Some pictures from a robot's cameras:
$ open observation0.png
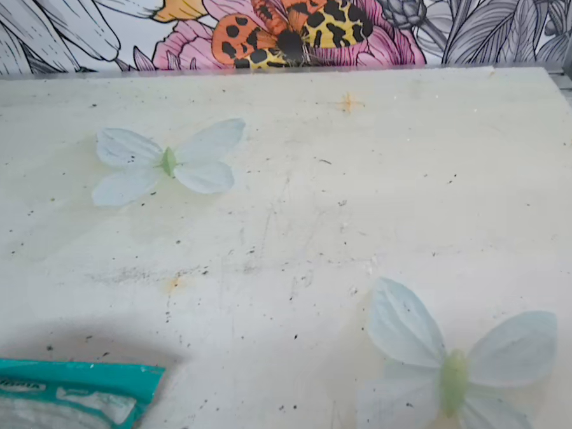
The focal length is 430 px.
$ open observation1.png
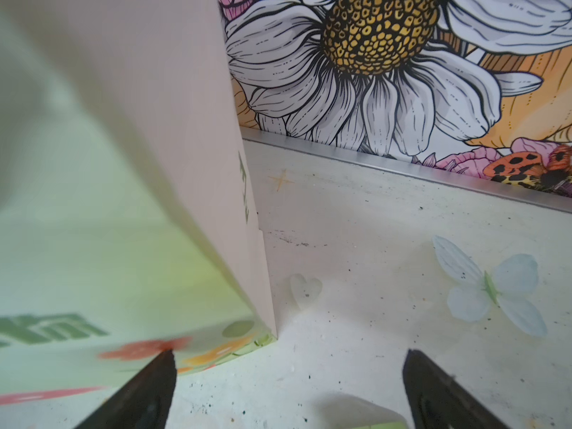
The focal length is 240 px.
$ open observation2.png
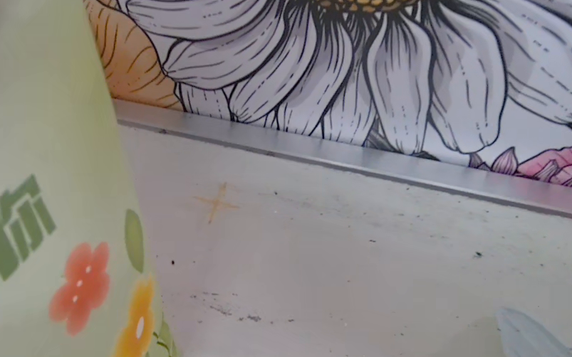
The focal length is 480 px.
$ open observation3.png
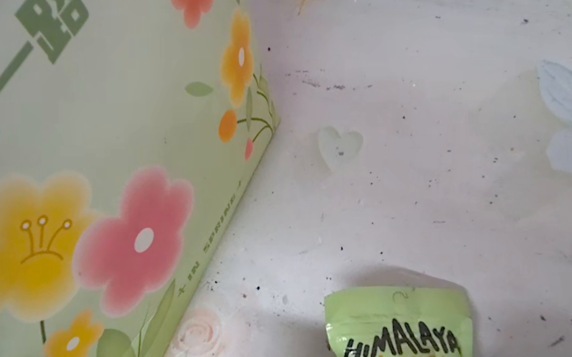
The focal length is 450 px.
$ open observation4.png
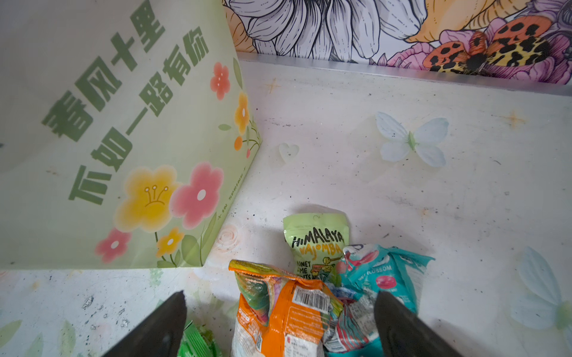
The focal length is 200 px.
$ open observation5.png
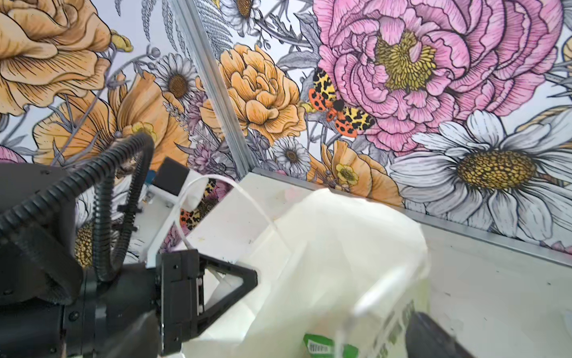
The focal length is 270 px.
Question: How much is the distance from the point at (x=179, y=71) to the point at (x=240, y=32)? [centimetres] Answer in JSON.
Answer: {"estimate_cm": 18.4}

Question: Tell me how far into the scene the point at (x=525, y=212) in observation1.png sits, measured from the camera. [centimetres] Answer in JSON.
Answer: {"estimate_cm": 27.9}

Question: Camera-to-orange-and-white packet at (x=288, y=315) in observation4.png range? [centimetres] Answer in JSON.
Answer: {"estimate_cm": 18.0}

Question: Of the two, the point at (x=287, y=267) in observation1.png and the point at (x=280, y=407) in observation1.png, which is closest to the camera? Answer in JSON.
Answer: {"estimate": "point at (x=280, y=407) in observation1.png"}

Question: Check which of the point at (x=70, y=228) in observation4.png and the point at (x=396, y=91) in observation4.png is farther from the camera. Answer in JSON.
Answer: {"estimate": "point at (x=396, y=91) in observation4.png"}

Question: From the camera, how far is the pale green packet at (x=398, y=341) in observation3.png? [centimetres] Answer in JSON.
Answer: {"estimate_cm": 24.2}

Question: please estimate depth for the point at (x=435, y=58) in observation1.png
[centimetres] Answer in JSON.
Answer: {"estimate_cm": 24.1}

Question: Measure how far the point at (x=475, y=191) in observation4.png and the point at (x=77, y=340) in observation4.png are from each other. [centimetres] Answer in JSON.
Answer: {"estimate_cm": 57.9}

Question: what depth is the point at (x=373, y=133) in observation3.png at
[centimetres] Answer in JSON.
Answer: {"estimate_cm": 33.0}

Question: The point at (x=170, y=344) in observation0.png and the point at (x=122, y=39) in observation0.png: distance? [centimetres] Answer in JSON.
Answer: {"estimate_cm": 31.0}

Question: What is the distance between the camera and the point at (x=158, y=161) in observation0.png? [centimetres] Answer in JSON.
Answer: {"estimate_cm": 34.2}

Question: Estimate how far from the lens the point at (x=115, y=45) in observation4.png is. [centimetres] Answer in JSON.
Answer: {"estimate_cm": 10.8}

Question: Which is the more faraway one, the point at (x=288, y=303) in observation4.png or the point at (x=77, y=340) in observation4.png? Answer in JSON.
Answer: {"estimate": "point at (x=77, y=340) in observation4.png"}

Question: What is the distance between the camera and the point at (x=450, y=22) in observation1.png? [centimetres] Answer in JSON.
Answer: {"estimate_cm": 21.8}

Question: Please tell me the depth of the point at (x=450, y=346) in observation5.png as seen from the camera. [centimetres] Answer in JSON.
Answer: {"estimate_cm": 7.4}

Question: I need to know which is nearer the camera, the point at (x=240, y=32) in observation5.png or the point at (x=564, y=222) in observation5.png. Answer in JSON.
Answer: {"estimate": "point at (x=564, y=222) in observation5.png"}

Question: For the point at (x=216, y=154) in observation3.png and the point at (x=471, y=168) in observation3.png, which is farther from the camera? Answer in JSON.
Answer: {"estimate": "point at (x=471, y=168) in observation3.png"}

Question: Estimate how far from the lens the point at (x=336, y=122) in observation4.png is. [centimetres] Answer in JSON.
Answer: {"estimate_cm": 33.2}

